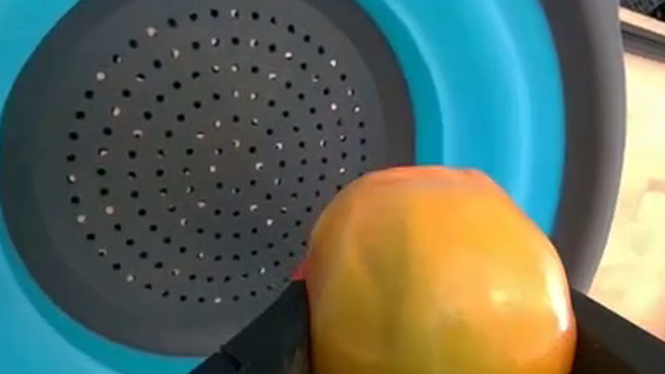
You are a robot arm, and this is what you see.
How much distance separates the camera from pixel 504,345?
[a] 7.8 cm
[b] 3.7 cm
[c] 0.8 cm
[d] 1.7 cm
[a] 7.8 cm
Would you say pixel 552,334 lies more than 10 cm from where the camera is?
[a] No
[b] Yes
[a] No
Say the depth of pixel 545,39.
[a] 16.3 cm
[b] 9.2 cm
[a] 16.3 cm
Tell me how far into the scene pixel 277,264 sits, measured from the camera.
[a] 21.8 cm
[b] 14.6 cm
[a] 21.8 cm
From the camera, how far is pixel 238,14?
[a] 18.4 cm
[b] 37.0 cm
[c] 13.0 cm
[d] 26.1 cm
[a] 18.4 cm
What's the depth of pixel 557,140 in this frame?
[a] 35.9 cm
[b] 17.8 cm
[b] 17.8 cm
